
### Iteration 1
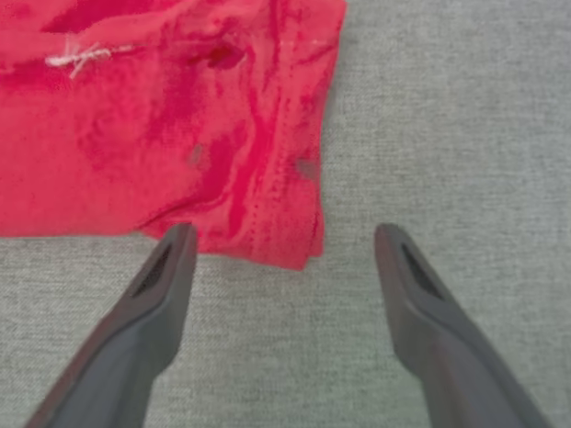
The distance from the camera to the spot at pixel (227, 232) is 13.2 cm.
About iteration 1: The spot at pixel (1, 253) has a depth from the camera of 14.0 cm.

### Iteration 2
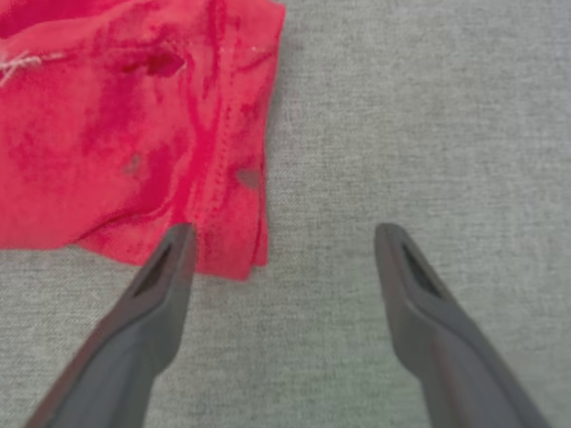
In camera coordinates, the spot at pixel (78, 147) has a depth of 13.4 cm.
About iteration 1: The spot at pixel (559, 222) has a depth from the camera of 14.6 cm.
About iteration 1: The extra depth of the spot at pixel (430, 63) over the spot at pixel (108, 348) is 7.9 cm.
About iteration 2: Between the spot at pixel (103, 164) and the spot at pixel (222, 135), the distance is 3.7 cm.
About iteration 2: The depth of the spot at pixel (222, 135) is 13.1 cm.
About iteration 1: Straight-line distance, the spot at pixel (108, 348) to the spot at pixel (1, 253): 9.2 cm.
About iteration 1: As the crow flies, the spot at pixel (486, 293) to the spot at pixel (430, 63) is 7.7 cm.
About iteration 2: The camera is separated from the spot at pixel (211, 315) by 13.8 cm.
